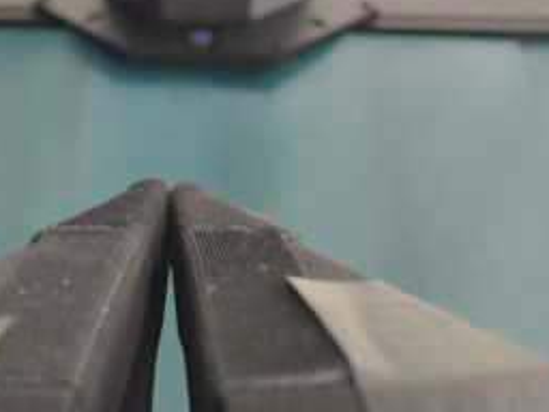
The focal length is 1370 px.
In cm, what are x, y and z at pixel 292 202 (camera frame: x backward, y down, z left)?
(-64.4, -0.2, -0.9)

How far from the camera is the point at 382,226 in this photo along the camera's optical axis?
0.633 meters

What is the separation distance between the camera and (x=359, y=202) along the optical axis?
64.8 cm

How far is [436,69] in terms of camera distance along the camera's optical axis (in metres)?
0.775

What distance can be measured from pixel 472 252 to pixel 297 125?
0.434 ft

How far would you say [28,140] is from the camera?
2.218ft

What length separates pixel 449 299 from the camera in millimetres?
588

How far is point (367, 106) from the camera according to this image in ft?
2.403

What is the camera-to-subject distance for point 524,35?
81.4 centimetres

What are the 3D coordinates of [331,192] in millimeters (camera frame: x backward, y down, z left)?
(-654, -7, -27)

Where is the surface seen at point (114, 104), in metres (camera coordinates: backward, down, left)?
(-0.715, -0.054, 0.084)

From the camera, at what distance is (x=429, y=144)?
0.701m

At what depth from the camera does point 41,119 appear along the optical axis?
697 millimetres
